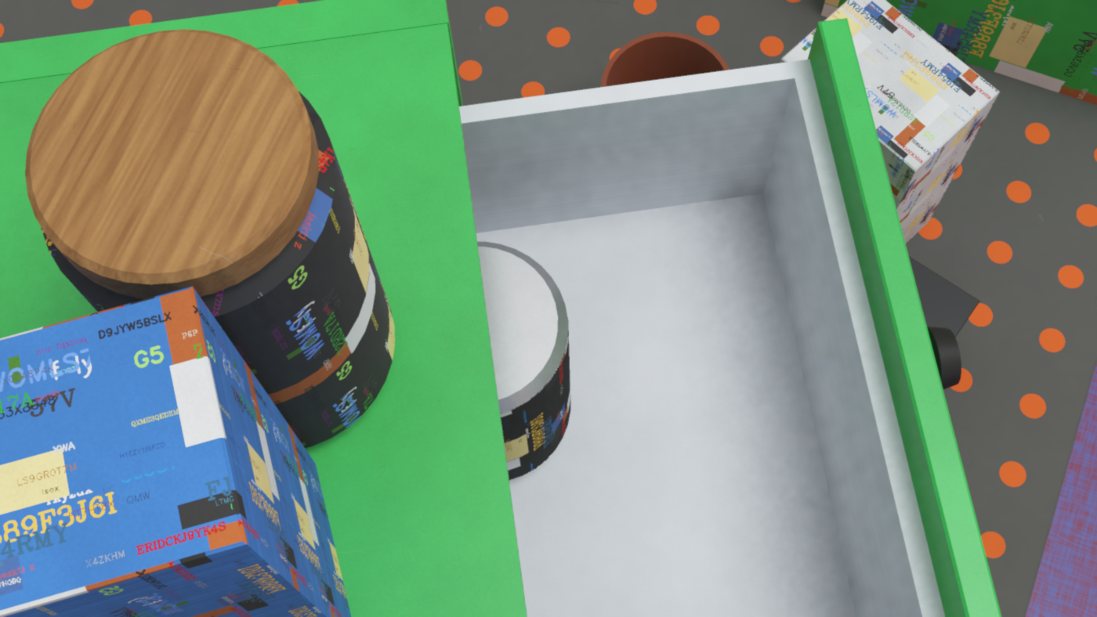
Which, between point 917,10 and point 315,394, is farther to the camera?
point 917,10

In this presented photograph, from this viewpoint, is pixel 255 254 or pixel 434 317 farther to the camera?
pixel 434 317

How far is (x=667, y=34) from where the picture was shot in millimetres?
820

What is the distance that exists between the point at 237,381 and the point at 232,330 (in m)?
0.018

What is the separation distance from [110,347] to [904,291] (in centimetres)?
30.4

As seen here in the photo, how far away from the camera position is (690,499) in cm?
62.6

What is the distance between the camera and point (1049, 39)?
855 millimetres

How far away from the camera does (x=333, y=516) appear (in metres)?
0.469

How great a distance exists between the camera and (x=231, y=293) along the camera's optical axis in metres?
0.355

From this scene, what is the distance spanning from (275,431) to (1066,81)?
0.661 m

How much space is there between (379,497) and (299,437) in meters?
0.035

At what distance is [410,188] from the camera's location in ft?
1.685

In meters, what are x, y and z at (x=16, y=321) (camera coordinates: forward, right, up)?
(0.498, -0.191, -0.005)

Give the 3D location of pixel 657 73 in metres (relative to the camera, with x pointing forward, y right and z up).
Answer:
(0.850, 0.067, 0.144)

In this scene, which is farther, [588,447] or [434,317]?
[588,447]

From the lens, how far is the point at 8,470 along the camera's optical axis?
0.310 meters

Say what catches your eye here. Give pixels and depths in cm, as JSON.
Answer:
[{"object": "jar", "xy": [216, 214], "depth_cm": 34.4}]

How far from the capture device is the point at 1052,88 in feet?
2.942
